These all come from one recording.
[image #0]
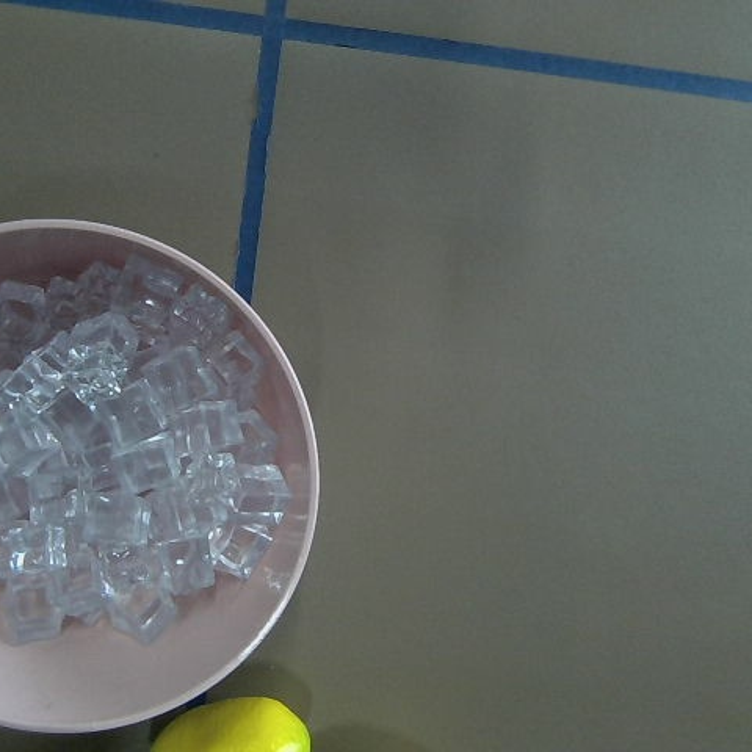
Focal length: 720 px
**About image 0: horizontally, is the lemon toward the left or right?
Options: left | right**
left

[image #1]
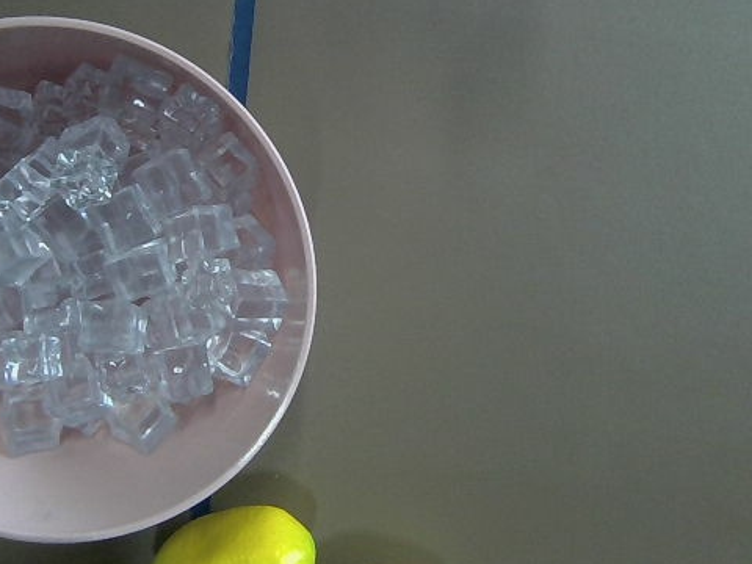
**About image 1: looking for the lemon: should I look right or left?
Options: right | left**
left

